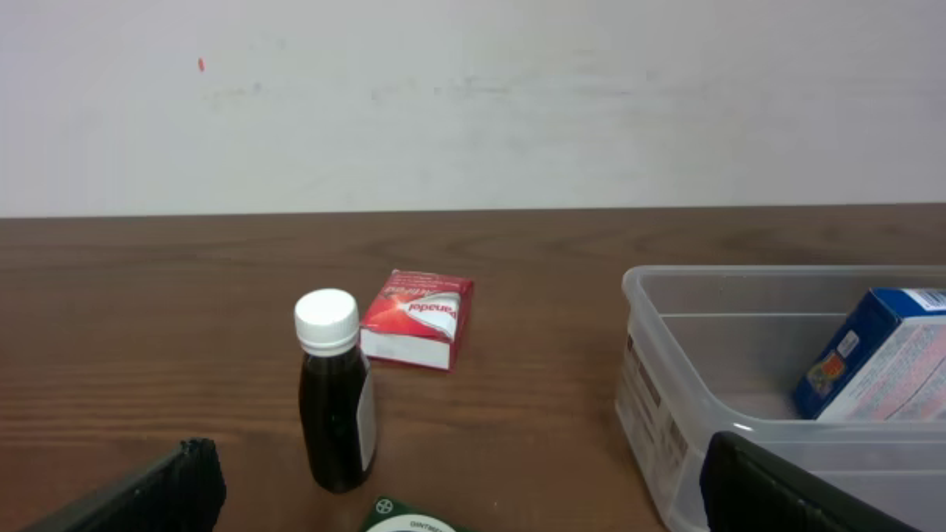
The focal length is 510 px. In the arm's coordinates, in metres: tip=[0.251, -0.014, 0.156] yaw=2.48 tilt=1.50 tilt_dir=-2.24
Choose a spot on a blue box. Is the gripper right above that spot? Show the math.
Blue box: at (874, 379)
Going straight down, the gripper lands: below the image
Error right in the image ≈ 0.244 m
Error up in the image ≈ 0.151 m
Image right, in the arm's axes = (cos(yaw), sin(yaw)) = (cos(2.48), sin(2.48)) = (-0.789, 0.614)
Image up, in the arm's axes = (-sin(yaw), cos(yaw)) = (-0.614, -0.789)
Move = error right · image right + error up · image up = 0.244 · (-0.789, 0.614) + 0.151 · (-0.614, -0.789) = (-0.285, 0.031) m
Goal = tip + move = (0.251, -0.014) + (-0.285, 0.031) = (-0.034, 0.017) m
Distance to move = √((-0.285)² + 0.031²) = 0.287 m
Lined up (within 0.02 m)? 0.287 ≥ 0.02, so no
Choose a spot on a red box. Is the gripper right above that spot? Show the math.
Red box: at (412, 322)
Going straight down, the gripper lands: below the image
Error right in the image ≈ -0.023 m
Error up in the image ≈ 0.236 m
Image right, in the arm's axes = (cos(yaw), sin(yaw)) = (cos(2.48), sin(2.48)) = (-0.789, 0.614)
Image up, in the arm's axes = (-sin(yaw), cos(yaw)) = (-0.614, -0.789)
Move = error right · image right + error up · image up = -0.023 · (-0.789, 0.614) + 0.236 · (-0.614, -0.789) = (-0.127, -0.200) m
Goal = tip + move = (0.251, -0.014) + (-0.127, -0.200) = (0.124, -0.214) m
Distance to move = √((-0.127)² + (-0.200)²) = 0.237 m
Lined up (within 0.02 m)? 0.237 ≥ 0.02, so no
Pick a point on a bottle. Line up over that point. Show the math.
Bottle: at (337, 383)
Going straight down, the gripper lands: below the image
Error right in the image ≈ -0.051 m
Error up in the image ≈ 0.125 m
Image right, in the arm's axes = (cos(yaw), sin(yaw)) = (cos(2.48), sin(2.48)) = (-0.789, 0.614)
Image up, in the arm's axes = (-sin(yaw), cos(yaw)) = (-0.614, -0.789)
Move = error right · image right + error up · image up = -0.051 · (-0.789, 0.614) + 0.125 · (-0.614, -0.789) = (-0.037, -0.130) m
Goal = tip + move = (0.251, -0.014) + (-0.037, -0.130) = (0.214, -0.144) m
Distance to move = √((-0.037)² + (-0.130)²) = 0.135 m
Lined up to begin with (within 0.02 m)? 0.135 ≥ 0.02, so no
